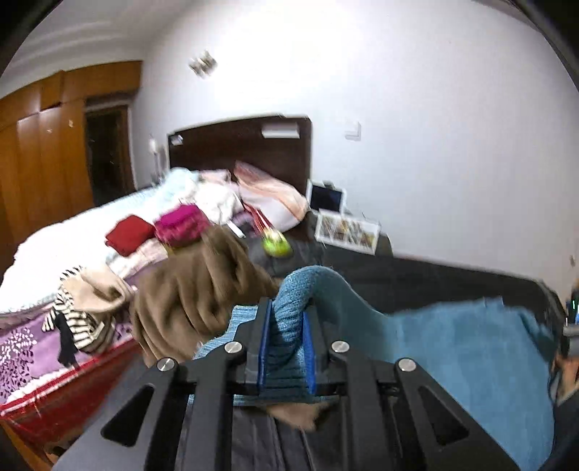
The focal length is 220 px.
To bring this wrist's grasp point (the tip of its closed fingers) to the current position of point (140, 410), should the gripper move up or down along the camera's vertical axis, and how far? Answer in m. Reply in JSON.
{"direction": "down", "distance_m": 0.017}

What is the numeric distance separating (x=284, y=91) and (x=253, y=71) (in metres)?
0.325

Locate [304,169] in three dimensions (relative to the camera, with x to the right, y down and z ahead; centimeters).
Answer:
(12.3, -47.0, 126.8)

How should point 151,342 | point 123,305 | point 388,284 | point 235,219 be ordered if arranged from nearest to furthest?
point 151,342
point 388,284
point 123,305
point 235,219

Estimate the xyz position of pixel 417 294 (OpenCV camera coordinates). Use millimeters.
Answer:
(319, 108, 454)

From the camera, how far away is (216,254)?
0.275 metres

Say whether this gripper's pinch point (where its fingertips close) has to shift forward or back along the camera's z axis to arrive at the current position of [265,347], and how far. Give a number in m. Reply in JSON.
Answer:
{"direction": "back", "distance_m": 0.048}

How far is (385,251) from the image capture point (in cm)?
108.9

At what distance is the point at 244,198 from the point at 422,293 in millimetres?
1231

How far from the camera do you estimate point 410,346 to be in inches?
12.43

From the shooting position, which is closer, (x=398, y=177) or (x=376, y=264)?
(x=376, y=264)

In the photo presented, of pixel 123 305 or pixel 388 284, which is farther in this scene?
pixel 123 305

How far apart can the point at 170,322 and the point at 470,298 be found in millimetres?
655

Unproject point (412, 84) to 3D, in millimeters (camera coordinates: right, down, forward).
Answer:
(642, -820, 746)

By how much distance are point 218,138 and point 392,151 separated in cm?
126.5

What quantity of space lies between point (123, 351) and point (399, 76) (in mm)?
1691

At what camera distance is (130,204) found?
57.21 inches

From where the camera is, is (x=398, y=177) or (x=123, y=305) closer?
(x=123, y=305)

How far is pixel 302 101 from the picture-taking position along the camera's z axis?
1.119 metres

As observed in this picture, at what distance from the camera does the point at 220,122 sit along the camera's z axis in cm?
147.5

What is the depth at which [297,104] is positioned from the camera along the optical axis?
1.145 meters

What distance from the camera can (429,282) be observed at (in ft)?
1.611

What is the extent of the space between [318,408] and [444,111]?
1.238m

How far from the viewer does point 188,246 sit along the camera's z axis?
989mm

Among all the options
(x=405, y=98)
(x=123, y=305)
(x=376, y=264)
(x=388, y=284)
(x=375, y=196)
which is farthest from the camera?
(x=375, y=196)

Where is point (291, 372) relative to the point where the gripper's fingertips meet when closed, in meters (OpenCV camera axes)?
(0.004, 0.026, -0.033)

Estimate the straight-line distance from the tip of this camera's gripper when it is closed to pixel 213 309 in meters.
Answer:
0.156
